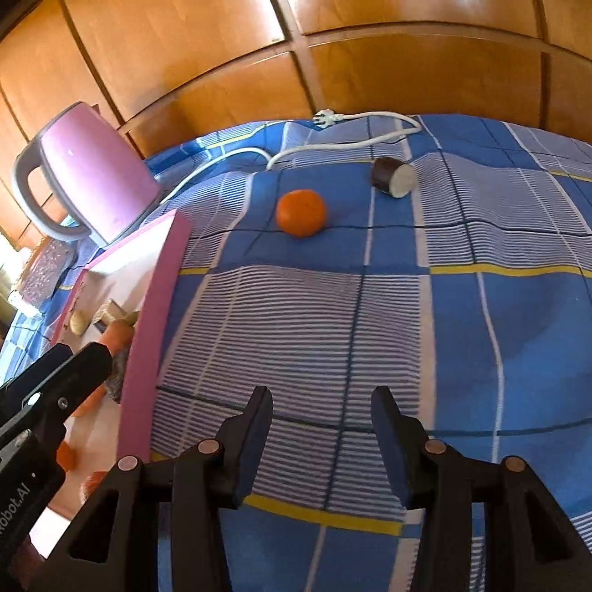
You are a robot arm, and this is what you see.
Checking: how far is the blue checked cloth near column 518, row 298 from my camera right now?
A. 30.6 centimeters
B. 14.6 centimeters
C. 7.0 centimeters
B.
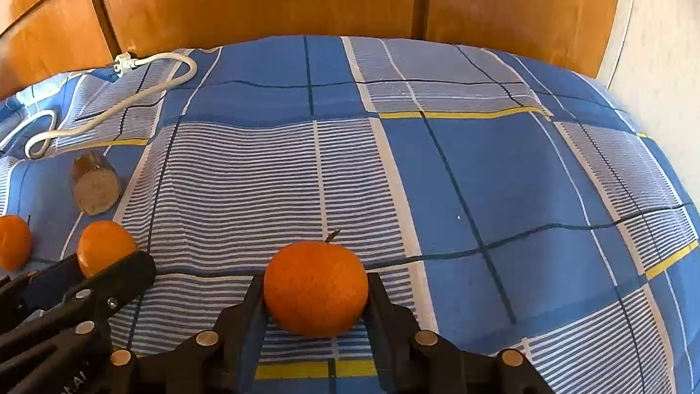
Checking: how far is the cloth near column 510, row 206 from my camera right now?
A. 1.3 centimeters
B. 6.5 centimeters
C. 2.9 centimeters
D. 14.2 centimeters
D.
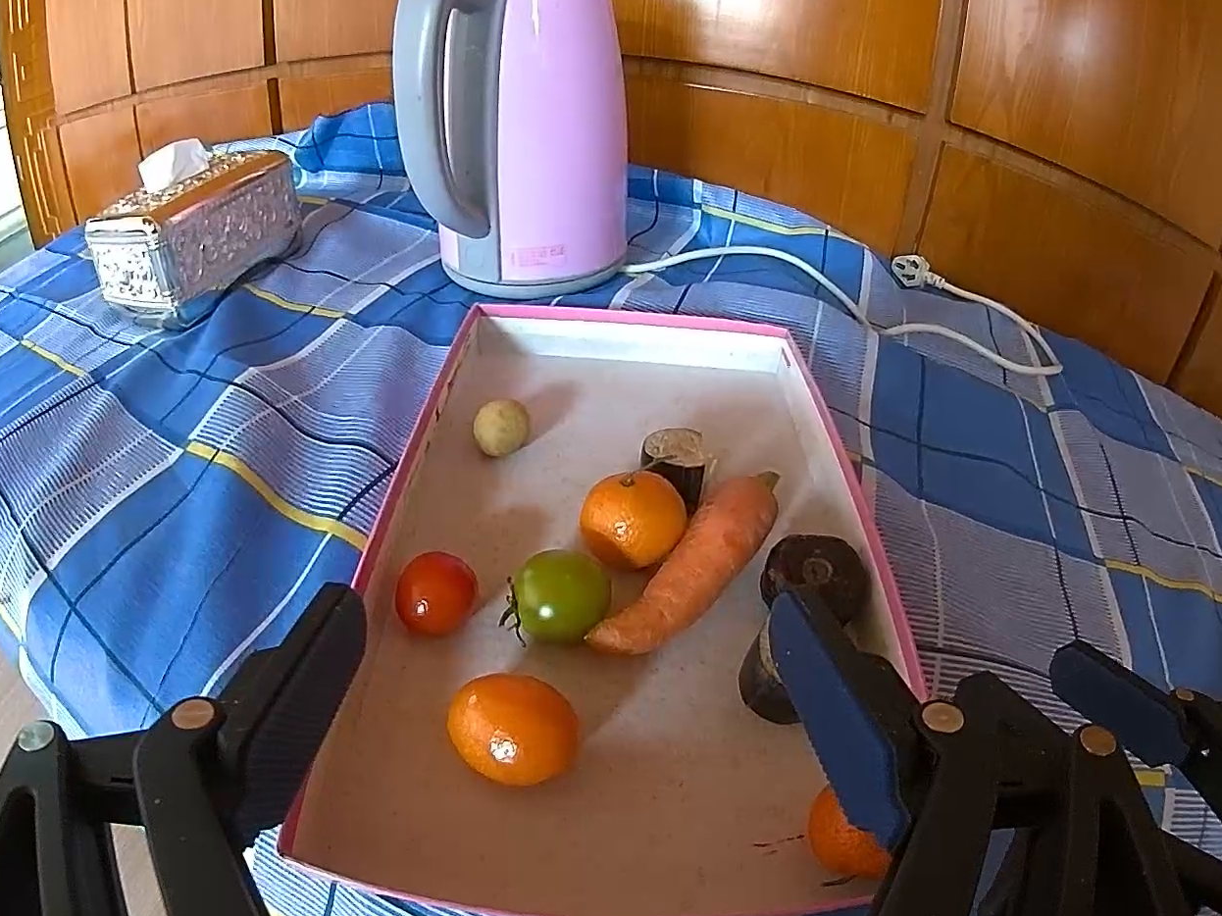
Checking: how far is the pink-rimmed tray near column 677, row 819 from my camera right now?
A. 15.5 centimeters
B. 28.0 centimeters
A.
